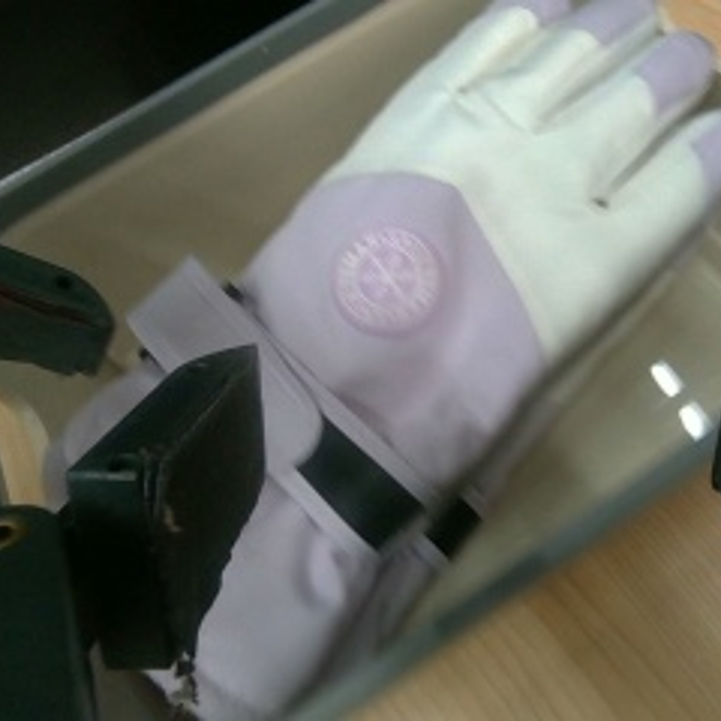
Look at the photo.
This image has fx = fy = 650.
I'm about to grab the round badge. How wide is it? Around 0.028 meters
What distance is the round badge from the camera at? Around 0.174 meters
